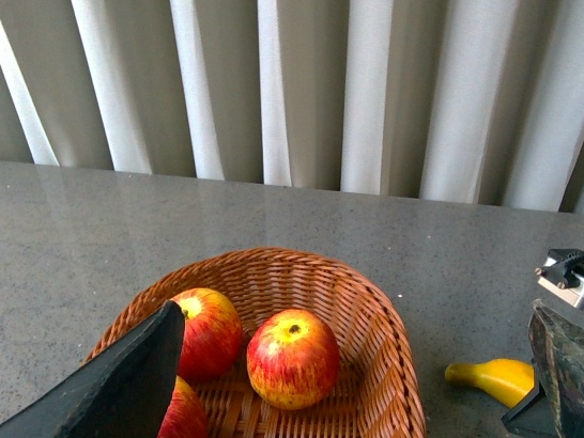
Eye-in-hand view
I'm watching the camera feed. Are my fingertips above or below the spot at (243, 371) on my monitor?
above
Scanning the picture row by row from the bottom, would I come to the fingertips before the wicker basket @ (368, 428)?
no
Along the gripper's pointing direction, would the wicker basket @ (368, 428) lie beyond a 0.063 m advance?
yes
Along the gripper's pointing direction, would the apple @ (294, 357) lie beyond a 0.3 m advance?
no
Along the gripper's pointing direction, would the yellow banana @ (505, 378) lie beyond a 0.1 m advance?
yes
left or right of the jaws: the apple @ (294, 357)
left
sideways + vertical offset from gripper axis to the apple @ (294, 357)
left by 2.1 cm and down by 15.1 cm
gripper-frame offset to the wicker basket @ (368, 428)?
right by 3.0 cm, down by 20.3 cm and forward by 11.0 cm
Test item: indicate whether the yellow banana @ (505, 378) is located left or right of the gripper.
right
